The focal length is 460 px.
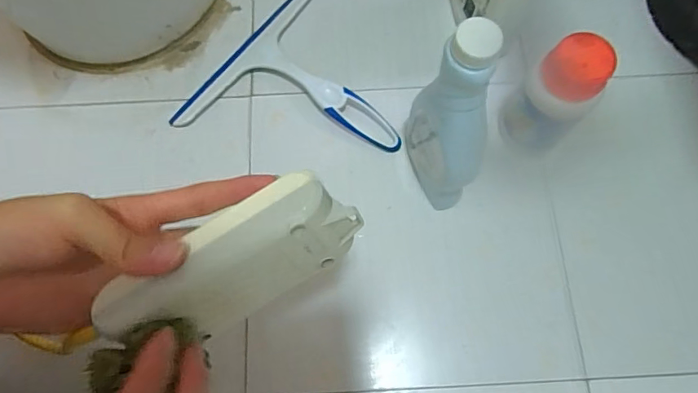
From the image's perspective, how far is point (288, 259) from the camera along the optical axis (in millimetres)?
247

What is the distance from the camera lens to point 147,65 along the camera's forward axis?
523mm

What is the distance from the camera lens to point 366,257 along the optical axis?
17.37 inches

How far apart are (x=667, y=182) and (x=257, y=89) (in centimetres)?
43.9

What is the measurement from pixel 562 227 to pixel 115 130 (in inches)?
18.43

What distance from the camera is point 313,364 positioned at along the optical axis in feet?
1.37

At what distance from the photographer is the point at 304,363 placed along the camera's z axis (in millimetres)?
419

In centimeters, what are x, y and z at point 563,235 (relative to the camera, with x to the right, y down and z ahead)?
(20.6, 3.7, 44.7)

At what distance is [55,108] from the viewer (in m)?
0.51

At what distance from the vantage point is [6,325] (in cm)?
24.2

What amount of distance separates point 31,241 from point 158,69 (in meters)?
0.35

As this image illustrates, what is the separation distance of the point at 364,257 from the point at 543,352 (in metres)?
0.18

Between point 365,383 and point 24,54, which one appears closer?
point 365,383

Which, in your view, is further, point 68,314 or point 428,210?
point 428,210

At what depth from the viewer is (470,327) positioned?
42.6 centimetres

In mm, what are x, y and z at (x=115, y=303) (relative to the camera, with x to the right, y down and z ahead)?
(-120, 55, 238)

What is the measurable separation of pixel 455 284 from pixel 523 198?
0.367 feet

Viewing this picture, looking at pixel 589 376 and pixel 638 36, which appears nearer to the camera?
pixel 589 376

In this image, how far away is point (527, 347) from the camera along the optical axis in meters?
0.42

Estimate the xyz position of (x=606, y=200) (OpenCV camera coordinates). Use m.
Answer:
(0.256, 0.004, 0.463)

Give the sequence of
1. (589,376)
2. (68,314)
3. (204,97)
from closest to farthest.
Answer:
(68,314)
(589,376)
(204,97)

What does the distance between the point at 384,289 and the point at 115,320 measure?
0.25m

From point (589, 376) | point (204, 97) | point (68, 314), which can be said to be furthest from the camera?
point (204, 97)
